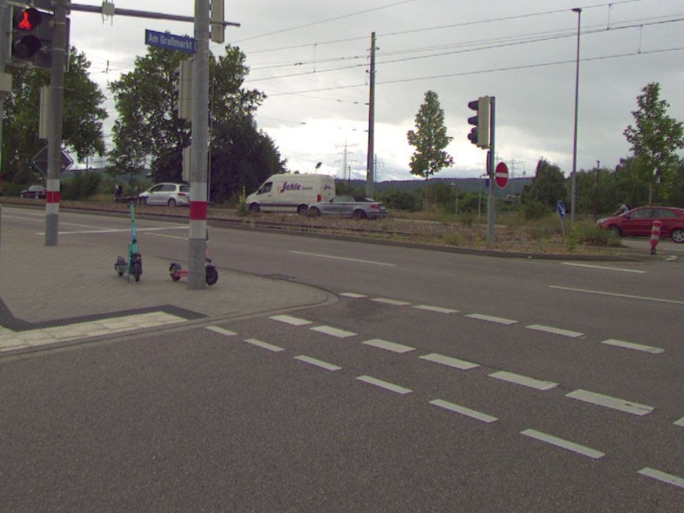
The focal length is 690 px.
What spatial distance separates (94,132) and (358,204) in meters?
43.3

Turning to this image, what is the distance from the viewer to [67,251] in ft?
43.6

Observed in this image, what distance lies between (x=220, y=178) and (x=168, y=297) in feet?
157

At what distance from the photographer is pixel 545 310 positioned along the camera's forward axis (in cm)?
895

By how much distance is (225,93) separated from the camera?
191ft

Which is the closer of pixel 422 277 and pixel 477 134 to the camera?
pixel 422 277

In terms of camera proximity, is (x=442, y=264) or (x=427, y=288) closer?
(x=427, y=288)

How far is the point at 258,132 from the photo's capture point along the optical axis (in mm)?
55796

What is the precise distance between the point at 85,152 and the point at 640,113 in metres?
51.3

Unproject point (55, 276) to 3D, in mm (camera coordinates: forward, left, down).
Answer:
(10422, 4476, 337)

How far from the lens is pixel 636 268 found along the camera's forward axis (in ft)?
46.6

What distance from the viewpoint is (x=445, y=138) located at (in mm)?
46013

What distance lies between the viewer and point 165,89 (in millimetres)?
55276

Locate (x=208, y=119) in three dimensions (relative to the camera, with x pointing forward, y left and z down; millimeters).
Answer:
(56414, 11072, -10945)

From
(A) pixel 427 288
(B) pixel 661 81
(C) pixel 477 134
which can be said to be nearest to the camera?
(A) pixel 427 288

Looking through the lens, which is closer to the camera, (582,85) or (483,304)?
(483,304)

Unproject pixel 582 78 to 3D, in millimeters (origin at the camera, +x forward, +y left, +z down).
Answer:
(42174, -13431, -9871)

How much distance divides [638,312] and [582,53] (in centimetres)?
3645

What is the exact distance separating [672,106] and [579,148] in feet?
16.0

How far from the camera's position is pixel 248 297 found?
8846 millimetres

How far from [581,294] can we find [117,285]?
251 inches

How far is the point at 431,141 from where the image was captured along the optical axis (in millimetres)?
46257

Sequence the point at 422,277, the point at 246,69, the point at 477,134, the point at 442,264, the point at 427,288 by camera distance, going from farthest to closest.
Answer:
the point at 246,69 → the point at 477,134 → the point at 442,264 → the point at 422,277 → the point at 427,288
